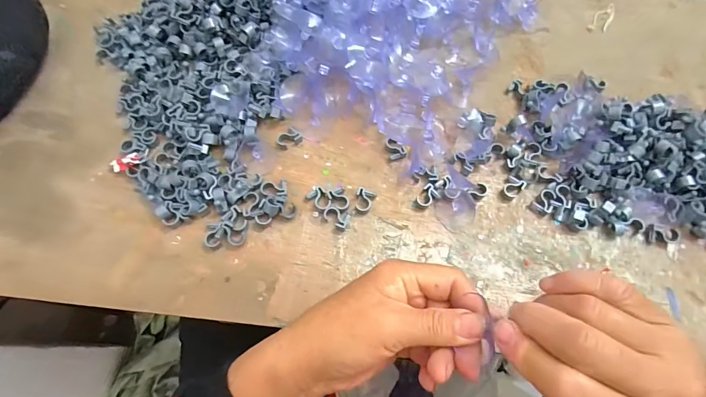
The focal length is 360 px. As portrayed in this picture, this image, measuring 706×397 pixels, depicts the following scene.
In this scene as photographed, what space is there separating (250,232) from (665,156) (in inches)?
16.47

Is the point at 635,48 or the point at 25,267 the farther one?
the point at 635,48

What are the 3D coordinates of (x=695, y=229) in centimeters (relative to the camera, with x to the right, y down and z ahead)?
(34.3, 3.1, 35.0)

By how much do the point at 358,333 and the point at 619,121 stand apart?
346mm

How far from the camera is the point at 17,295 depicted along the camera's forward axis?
31.7 centimetres

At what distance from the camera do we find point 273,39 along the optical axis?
1.351 feet

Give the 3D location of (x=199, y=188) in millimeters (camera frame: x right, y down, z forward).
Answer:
(-146, -10, 351)

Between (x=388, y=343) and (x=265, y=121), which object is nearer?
(x=388, y=343)

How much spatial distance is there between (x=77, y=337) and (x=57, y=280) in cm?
80.9

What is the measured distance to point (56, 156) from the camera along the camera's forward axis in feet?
1.26

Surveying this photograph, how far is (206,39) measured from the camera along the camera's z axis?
0.42 metres

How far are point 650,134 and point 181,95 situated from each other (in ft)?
1.59

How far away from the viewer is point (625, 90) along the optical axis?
1.425ft

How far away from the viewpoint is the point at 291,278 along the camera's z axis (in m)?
0.33

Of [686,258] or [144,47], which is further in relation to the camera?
[144,47]

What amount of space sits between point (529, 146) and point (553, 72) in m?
0.12

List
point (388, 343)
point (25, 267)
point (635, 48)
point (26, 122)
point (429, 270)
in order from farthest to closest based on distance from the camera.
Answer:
1. point (635, 48)
2. point (26, 122)
3. point (25, 267)
4. point (429, 270)
5. point (388, 343)

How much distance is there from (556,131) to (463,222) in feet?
0.47

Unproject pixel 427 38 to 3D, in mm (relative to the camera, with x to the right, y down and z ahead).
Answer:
(91, -195, 440)

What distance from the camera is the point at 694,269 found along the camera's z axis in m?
0.34

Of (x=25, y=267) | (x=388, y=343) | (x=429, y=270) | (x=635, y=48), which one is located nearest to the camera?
(x=388, y=343)

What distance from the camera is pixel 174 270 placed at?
33.7 centimetres

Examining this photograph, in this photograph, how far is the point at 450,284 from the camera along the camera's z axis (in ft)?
0.72
